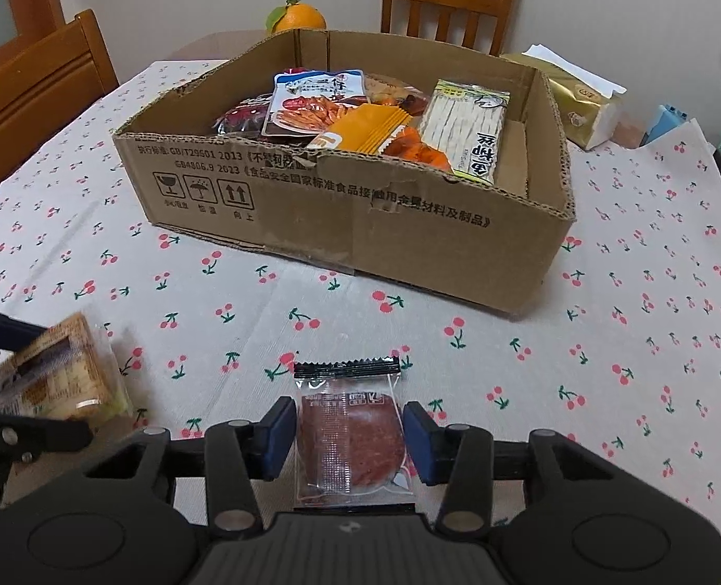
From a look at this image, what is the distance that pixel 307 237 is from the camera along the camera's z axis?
20.7cm

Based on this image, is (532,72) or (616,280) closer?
(616,280)

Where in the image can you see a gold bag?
[577, 102]

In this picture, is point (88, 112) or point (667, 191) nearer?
point (667, 191)

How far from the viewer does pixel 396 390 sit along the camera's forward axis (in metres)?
0.18

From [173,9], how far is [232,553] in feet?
5.77

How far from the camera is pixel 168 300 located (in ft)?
0.69

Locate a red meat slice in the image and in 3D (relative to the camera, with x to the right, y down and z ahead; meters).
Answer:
[348, 440], at (-0.004, 0.054, 0.134)

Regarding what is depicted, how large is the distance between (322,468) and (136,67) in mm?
1984

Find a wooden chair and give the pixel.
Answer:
(15,113)

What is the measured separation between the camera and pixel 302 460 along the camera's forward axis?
0.431 ft

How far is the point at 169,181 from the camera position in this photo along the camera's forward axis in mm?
202

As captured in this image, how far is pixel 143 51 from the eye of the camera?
129.7 centimetres

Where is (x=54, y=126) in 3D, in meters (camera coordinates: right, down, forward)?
(-0.448, -0.259, 0.400)

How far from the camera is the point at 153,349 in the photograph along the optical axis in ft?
0.62

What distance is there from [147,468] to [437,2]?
1232 millimetres

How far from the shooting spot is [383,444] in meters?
0.13

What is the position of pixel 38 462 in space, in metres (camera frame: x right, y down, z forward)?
(-0.176, 0.089, 0.141)

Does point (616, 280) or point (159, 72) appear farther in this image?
point (159, 72)

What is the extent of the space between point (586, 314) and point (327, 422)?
0.18 metres
